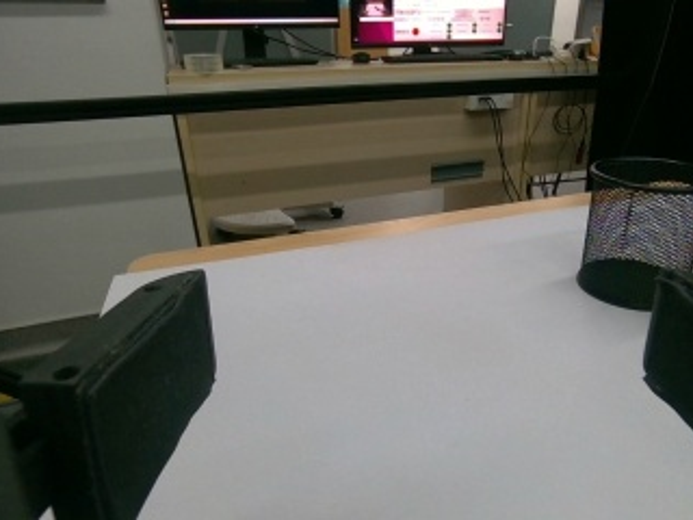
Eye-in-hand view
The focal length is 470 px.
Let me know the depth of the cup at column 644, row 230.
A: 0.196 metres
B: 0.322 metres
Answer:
B
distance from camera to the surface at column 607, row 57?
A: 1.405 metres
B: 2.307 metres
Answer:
A
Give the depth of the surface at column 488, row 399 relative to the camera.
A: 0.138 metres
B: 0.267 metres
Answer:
B
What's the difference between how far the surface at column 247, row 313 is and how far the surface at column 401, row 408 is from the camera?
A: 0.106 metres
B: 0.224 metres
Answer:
A
